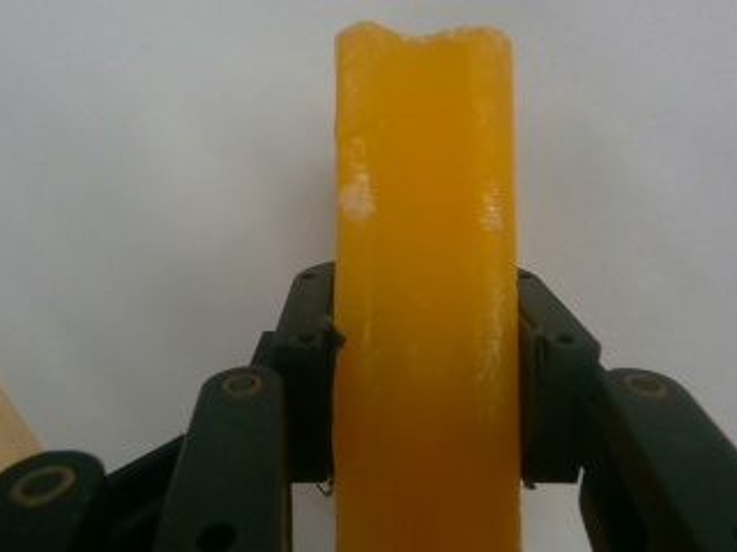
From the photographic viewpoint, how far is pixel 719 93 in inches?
5.77

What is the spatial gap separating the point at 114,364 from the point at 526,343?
0.121m

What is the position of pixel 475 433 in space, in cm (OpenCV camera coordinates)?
(1.6, 2.4, 7.5)

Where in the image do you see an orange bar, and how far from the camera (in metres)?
(424,286), 0.075 metres

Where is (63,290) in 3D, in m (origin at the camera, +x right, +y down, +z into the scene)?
(-0.090, 0.004, 0.148)

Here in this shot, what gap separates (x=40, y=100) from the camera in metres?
0.151

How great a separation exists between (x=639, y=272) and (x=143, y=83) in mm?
157

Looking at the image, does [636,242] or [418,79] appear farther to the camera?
[636,242]

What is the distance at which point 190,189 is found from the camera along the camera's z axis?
0.149m

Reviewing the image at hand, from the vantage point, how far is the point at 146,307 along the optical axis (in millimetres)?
147

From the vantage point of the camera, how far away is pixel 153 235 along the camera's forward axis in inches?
5.84

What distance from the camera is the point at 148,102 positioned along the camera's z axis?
0.151 meters

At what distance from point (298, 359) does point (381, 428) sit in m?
0.017

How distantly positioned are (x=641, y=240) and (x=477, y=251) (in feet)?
0.309

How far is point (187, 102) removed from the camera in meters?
0.150

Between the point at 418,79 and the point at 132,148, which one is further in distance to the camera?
the point at 132,148

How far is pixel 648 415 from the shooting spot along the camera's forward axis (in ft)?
0.206

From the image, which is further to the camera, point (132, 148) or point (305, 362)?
point (132, 148)
